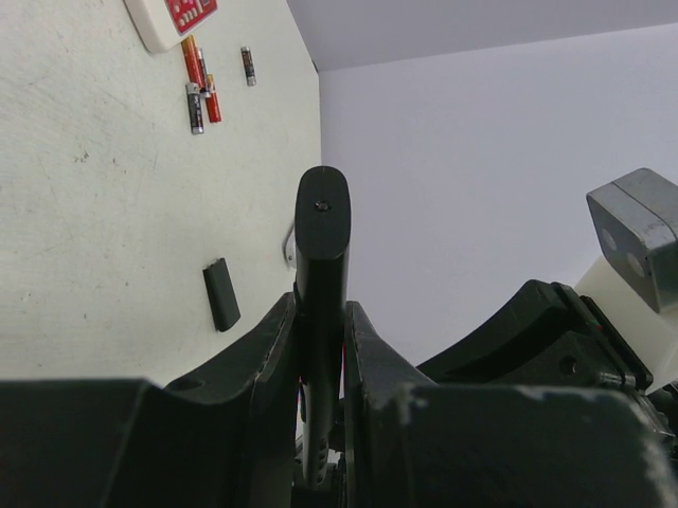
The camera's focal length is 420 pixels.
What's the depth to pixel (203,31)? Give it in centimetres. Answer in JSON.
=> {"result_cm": 39.8}
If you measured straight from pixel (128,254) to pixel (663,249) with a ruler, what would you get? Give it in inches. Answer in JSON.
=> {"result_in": 11.1}
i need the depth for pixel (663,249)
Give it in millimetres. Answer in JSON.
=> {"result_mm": 131}
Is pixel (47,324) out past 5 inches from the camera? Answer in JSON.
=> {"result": true}
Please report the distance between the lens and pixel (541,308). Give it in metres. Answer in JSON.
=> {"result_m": 0.178}
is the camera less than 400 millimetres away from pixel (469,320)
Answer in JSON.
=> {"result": false}
